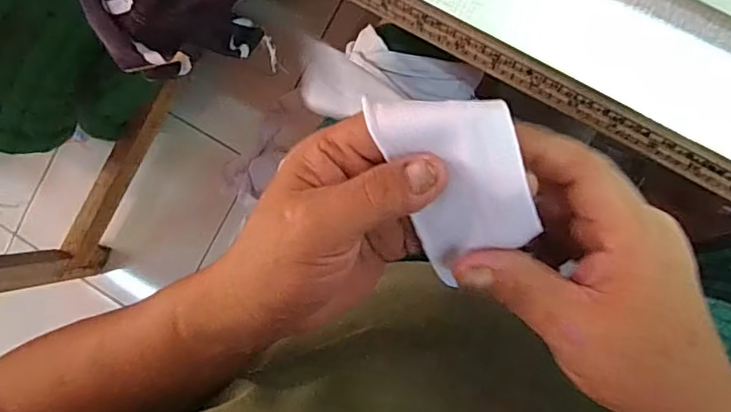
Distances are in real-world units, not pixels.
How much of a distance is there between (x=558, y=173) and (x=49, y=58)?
1061mm

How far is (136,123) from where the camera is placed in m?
1.077

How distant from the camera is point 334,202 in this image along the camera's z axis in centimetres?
23.2

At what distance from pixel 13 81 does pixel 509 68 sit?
98.6 cm

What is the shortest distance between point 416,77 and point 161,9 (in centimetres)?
24.4

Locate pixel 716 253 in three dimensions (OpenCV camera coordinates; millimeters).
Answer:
(312, 42, 501)

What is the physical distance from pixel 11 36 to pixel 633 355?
3.570 feet

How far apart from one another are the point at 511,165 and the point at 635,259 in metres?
0.063

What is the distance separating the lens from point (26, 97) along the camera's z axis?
103.4 cm

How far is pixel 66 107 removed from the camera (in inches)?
43.01

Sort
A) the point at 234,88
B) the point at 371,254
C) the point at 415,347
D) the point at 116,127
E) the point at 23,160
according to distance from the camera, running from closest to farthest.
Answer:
the point at 371,254 → the point at 415,347 → the point at 116,127 → the point at 234,88 → the point at 23,160

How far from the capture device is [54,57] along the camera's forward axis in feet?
3.395

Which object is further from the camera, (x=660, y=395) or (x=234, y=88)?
(x=234, y=88)

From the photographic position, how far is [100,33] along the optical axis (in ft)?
1.256

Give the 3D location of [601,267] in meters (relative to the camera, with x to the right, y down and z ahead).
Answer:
(0.099, 0.026, 0.236)

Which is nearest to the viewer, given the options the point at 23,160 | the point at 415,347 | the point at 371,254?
the point at 371,254

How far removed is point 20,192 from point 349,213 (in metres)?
1.424

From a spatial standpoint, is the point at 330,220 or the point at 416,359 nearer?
the point at 330,220

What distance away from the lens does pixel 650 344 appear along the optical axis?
0.228 m

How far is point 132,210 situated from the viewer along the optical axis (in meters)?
1.217

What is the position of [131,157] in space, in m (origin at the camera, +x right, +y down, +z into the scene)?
(-0.464, -0.095, 1.115)

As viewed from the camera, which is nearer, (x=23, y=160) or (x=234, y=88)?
(x=234, y=88)

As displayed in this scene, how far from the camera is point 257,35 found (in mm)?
463
